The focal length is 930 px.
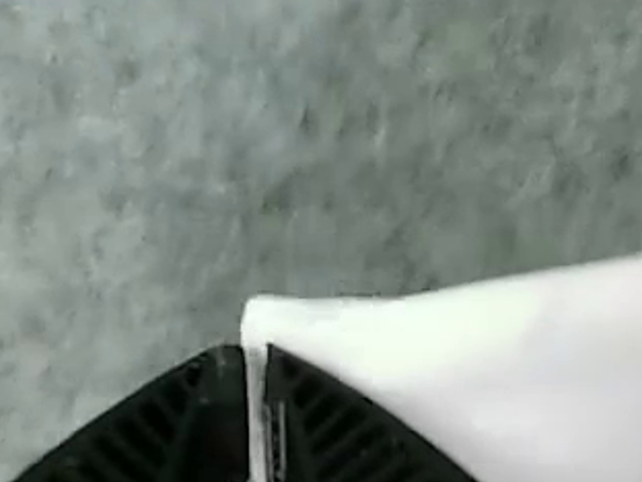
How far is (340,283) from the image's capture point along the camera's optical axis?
0.419 feet

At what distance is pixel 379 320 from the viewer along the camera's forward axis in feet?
0.42

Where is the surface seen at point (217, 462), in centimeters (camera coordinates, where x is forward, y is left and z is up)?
(11.5, 1.3, -2.7)

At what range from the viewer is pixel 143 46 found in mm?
120

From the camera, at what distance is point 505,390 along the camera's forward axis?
0.13m

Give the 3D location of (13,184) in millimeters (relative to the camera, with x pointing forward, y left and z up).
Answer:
(121, 40, 7)

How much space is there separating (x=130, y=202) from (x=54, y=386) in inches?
1.07

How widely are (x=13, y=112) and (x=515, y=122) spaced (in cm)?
6.7

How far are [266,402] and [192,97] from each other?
0.135 feet

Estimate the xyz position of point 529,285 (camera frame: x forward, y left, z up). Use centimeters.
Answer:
(12.9, -2.8, -0.6)

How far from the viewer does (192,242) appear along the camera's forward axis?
12.5 centimetres

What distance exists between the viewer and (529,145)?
12.8cm

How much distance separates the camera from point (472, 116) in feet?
0.42

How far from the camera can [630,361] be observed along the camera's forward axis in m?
0.13

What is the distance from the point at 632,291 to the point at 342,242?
0.130ft

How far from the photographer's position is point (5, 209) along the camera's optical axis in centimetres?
12.2

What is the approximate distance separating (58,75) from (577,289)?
7.5cm
